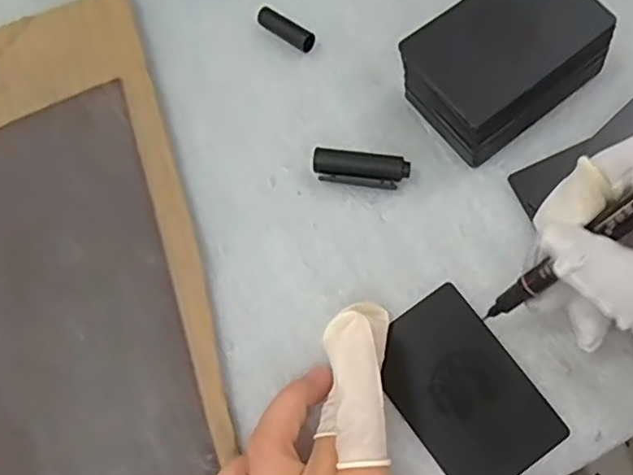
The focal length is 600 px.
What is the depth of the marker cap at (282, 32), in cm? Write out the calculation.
Edge pixels: (257, 12), (314, 46)
True size ≈ 3.3 cm
Apparent size = sqrt((314 - 257)^2 + (46 - 12)^2) = 66 px
Depth = focal length * true size / apparent size = 600 * 3.3 / 66 = 30.0 cm
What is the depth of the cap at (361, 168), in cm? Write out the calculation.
Edge pixels: (312, 163), (409, 174)
True size ≈ 4.7 cm
Apparent size = sqrt((409 - 312)^2 + (174 - 163)^2) = 98 px
Depth = focal length * true size / apparent size = 600 * 4.7 / 98 = 28.8 cm
